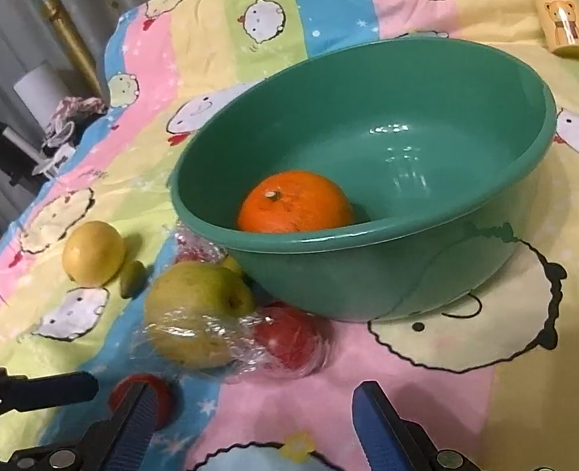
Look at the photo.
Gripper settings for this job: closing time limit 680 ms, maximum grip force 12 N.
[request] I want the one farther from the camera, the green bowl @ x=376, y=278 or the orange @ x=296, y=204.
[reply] the orange
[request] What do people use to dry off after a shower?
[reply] A towel
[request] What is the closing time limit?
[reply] The closing time limit is 680 ms.
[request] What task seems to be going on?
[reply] Fruit seems to be getting sorted or gathered into a container.
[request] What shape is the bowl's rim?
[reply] The bowl's rim is rounded.
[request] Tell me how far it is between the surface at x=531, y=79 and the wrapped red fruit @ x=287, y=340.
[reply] 18.0 cm
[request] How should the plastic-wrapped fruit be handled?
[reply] Grip it gently around the fruit itself, so the loose plastic doesn't tear or snag.
